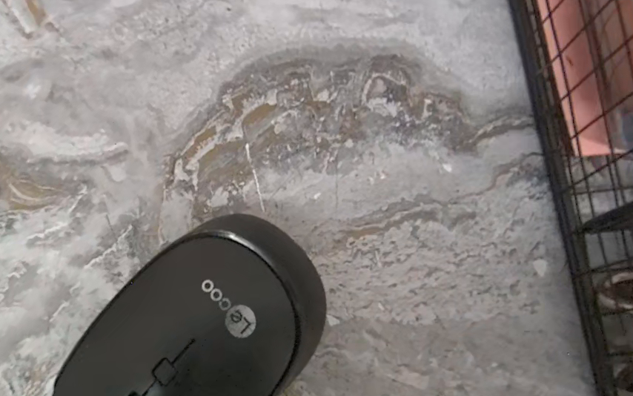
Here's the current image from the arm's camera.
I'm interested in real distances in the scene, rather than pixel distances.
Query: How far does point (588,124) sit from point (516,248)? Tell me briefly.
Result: 47 mm or so.
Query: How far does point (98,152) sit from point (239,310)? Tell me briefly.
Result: 89 mm or so.
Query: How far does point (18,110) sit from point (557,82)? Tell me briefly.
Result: 208 mm or so.
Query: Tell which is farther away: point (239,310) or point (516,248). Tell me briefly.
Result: It would be point (516,248).
